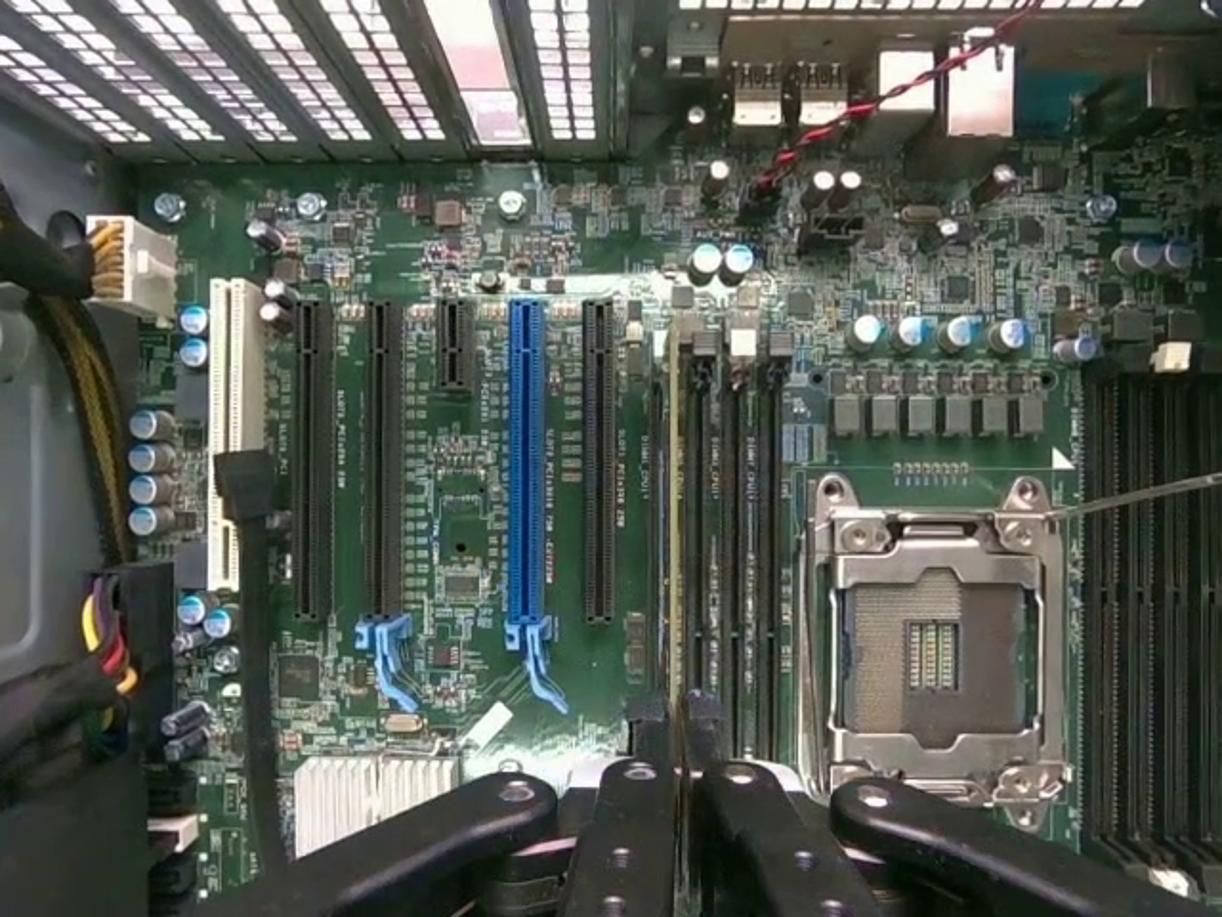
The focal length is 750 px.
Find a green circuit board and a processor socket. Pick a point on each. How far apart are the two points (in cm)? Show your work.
Green circuit board: at (459, 495), depth ≈ 21.9 cm
Processor socket: at (936, 642), depth ≈ 21.6 cm
Gap across the image ≈ 14.4 cm
Depth gap = 21.9 - 21.6 = 0.3 cm
Total distance = √(gap across the image² + depth gap²) = √(14.4² + 0.3²) = 14.4 cm
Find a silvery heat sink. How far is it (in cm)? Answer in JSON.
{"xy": [373, 795], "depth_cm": 21.0}
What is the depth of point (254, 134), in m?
0.203
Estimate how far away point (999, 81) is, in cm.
19.0
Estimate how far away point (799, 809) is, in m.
0.097
